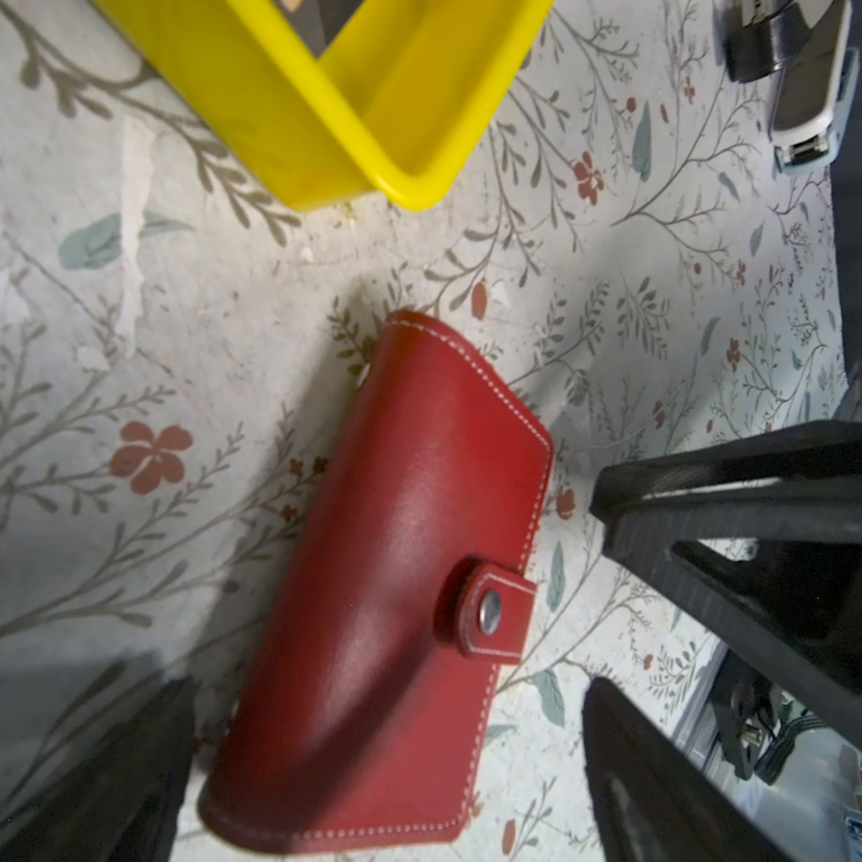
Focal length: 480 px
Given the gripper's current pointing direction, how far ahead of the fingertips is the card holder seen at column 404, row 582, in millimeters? 15 millimeters
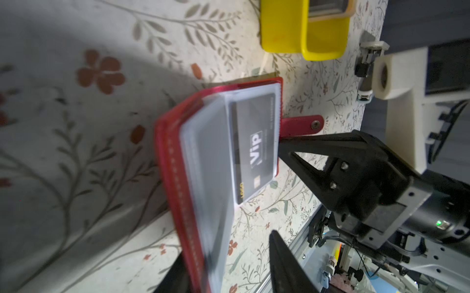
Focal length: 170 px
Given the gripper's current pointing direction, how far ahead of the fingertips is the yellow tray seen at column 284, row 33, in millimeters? 73 millimeters
